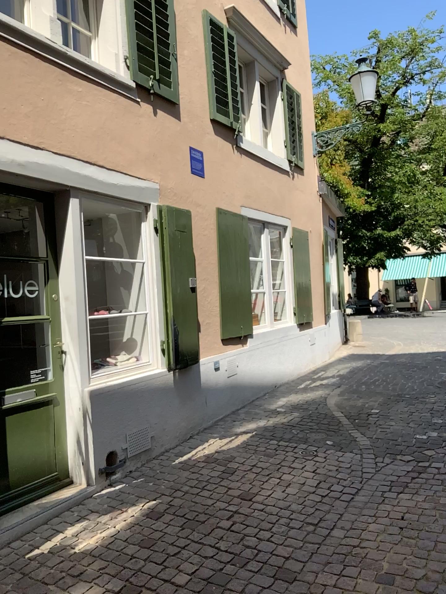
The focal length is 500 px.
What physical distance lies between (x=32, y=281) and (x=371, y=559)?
10.0 ft

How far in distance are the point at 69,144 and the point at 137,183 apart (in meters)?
0.73

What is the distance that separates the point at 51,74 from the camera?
11.7 ft

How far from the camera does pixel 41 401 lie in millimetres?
3613

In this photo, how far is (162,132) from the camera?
4.94 m

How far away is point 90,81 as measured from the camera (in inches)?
155

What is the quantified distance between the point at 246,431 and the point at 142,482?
138 cm

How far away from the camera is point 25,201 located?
12.8 feet

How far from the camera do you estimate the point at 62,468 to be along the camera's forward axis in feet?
12.1

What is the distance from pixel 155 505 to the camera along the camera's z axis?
11.1 feet

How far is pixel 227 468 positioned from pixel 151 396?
93 cm

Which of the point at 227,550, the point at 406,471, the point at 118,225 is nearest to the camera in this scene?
the point at 227,550

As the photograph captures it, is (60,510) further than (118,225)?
No

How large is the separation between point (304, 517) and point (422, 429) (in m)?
1.99

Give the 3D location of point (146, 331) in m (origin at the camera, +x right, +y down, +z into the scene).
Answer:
(-0.71, 0.34, 4.57)

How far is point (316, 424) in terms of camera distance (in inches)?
195

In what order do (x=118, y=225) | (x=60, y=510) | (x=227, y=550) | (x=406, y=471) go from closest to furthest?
(x=227, y=550), (x=60, y=510), (x=406, y=471), (x=118, y=225)

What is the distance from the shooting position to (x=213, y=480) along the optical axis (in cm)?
377

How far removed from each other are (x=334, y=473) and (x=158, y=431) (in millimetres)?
1545

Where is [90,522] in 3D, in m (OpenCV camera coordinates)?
(-0.86, 1.46, 3.21)

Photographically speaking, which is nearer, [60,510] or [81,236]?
[60,510]

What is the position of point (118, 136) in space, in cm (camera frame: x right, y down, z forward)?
(-89, -134, 420)
